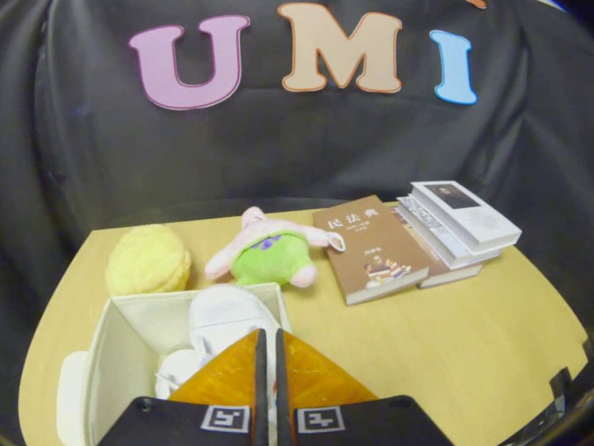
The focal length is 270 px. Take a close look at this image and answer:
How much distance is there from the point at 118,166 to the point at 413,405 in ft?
2.76

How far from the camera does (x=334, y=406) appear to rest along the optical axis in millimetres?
68

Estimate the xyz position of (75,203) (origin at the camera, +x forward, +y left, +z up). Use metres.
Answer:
(0.667, 0.724, 0.083)

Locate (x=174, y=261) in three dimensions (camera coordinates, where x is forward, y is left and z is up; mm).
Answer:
(410, 202, -73)

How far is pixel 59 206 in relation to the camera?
2.104 ft

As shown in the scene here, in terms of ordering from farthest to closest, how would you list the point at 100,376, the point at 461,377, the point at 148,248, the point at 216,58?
the point at 216,58 > the point at 148,248 > the point at 461,377 > the point at 100,376

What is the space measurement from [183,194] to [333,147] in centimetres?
46.3

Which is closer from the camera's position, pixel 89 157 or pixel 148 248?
pixel 148 248

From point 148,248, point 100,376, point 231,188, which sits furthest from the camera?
point 231,188

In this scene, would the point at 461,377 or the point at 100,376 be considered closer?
the point at 100,376

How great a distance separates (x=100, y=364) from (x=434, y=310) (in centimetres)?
49.7

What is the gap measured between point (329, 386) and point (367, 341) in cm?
32.8

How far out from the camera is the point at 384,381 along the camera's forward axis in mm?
308

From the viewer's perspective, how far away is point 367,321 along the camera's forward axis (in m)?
0.40

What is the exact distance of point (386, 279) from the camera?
1.397 feet

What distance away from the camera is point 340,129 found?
0.71 meters

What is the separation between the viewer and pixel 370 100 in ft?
2.19

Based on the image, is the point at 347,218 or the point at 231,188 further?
the point at 231,188

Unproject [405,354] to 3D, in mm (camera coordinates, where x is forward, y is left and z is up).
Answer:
(344, -171, -229)

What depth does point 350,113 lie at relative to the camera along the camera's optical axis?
685 millimetres

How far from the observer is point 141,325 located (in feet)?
0.87

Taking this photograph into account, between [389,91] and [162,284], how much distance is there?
30.40 inches

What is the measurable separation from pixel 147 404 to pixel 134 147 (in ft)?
2.48
